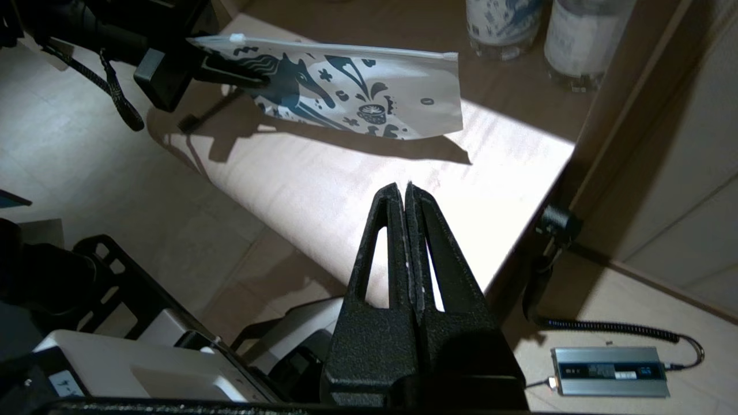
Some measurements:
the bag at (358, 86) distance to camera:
28cm.
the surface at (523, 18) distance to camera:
33cm.
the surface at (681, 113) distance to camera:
47cm.
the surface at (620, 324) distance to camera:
89cm.
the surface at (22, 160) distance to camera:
188cm.
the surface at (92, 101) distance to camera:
190cm.
